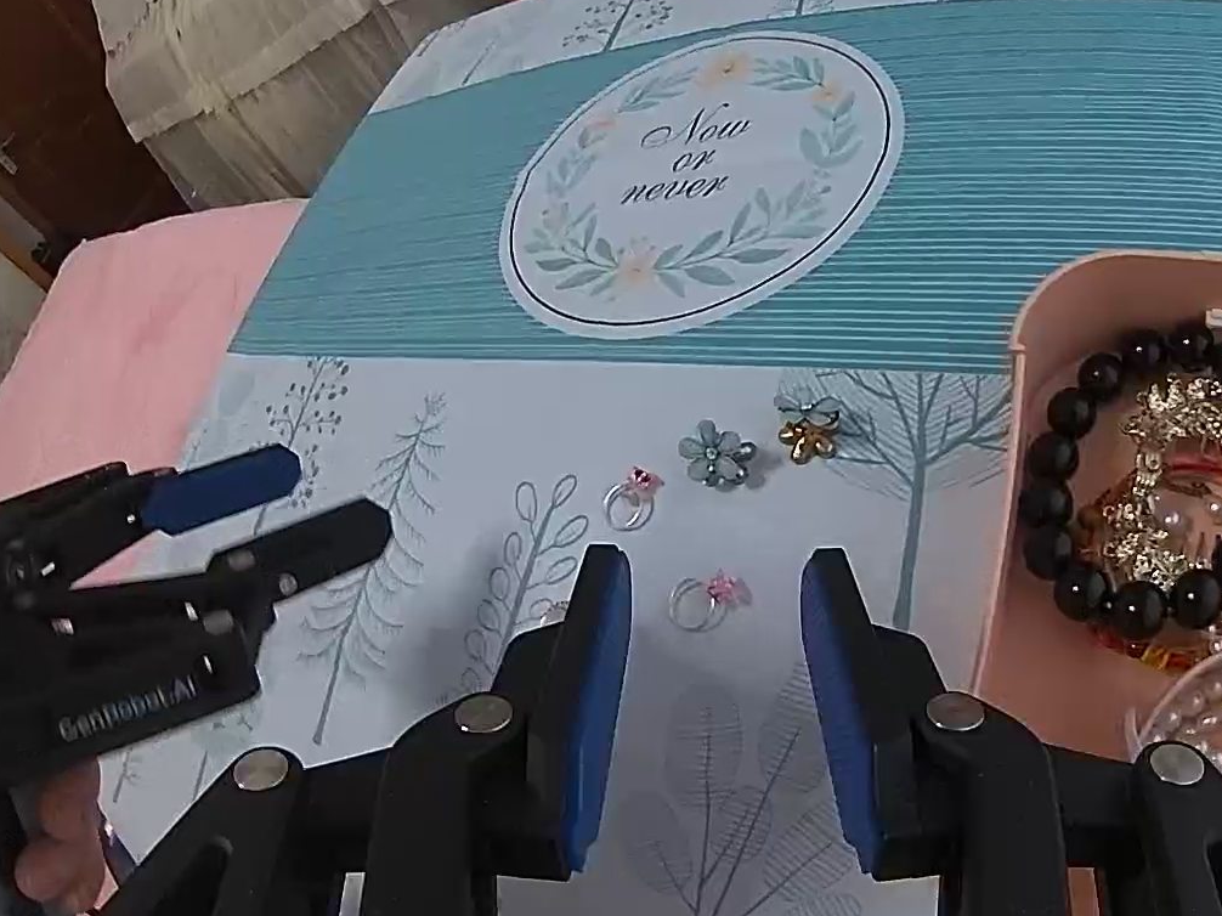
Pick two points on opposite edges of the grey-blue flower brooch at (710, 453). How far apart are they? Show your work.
True span ~ 2.7 cm
Edges: (681, 439), (750, 474)
Span in the image = sqrt((750 - 681)**2 + (474 - 439)**2) = 77 px
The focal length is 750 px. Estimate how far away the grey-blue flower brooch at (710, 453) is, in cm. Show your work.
Depth = focal length * true span / span in the image = 750 * 2.7 / 77 = 26.3 cm
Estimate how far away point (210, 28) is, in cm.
123.9
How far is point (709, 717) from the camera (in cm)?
20.6
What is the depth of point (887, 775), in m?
0.071
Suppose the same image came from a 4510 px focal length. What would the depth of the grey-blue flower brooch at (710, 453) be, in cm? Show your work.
Depth = focal length * true span / span in the image = 4510 * 2.7 / 77 = 158.1 cm
